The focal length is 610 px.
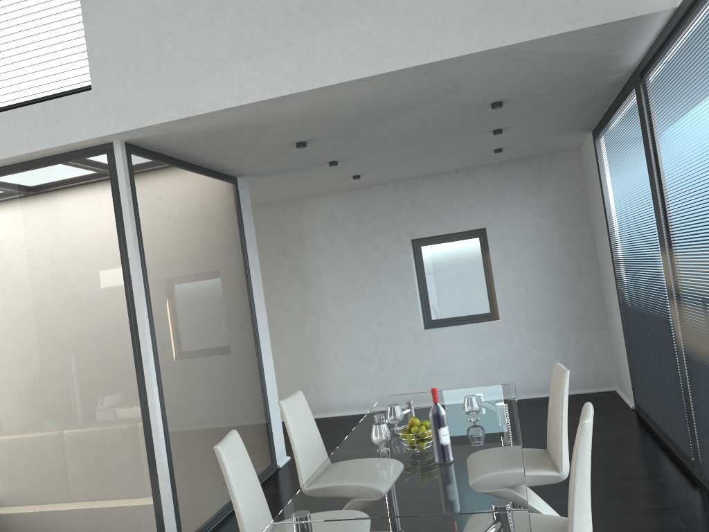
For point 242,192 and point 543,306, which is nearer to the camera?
point 242,192

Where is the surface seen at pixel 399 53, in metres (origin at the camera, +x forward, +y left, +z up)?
(3.37, -0.25, 1.17)

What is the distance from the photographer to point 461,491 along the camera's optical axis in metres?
2.33

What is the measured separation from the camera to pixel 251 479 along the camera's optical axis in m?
2.82

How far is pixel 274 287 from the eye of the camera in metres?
7.69

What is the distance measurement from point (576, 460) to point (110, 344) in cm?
298

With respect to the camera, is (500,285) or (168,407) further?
(500,285)

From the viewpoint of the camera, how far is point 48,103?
3.90 m

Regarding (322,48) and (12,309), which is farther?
(12,309)

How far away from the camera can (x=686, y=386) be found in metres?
3.95

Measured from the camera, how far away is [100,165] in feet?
13.1

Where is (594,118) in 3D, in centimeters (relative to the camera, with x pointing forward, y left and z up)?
(539, -210, 129)

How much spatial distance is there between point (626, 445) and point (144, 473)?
362 cm

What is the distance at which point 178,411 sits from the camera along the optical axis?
416cm

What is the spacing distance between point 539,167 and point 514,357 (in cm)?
218

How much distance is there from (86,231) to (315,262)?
12.4 ft

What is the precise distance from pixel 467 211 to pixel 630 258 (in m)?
2.30

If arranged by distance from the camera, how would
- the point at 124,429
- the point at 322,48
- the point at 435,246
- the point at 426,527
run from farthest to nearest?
the point at 435,246 → the point at 124,429 → the point at 322,48 → the point at 426,527

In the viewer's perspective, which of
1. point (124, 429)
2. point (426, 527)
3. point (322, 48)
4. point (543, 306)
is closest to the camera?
point (426, 527)

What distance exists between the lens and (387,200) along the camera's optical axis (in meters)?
7.35

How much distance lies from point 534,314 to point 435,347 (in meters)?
1.18

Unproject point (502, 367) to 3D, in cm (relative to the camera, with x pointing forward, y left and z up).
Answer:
(705, -170, -116)

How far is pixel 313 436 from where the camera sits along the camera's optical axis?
12.1 feet
